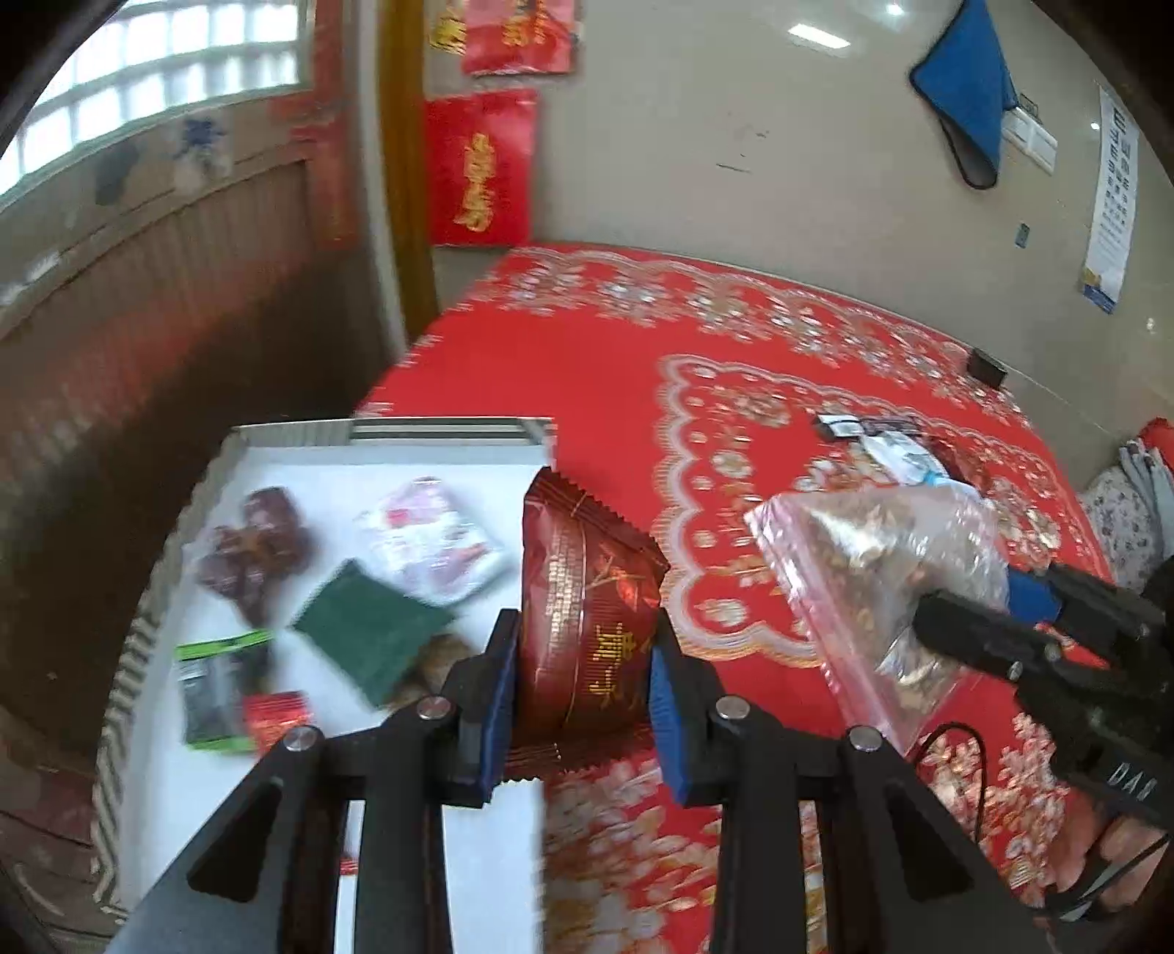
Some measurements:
Of the green packet @ (x=221, y=671) and the dark red foil snack packet @ (x=593, y=574), the camera is farther from the green packet.
A gripper closing on the dark red foil snack packet @ (x=593, y=574) needs an opening of about thirty-two millimetres.
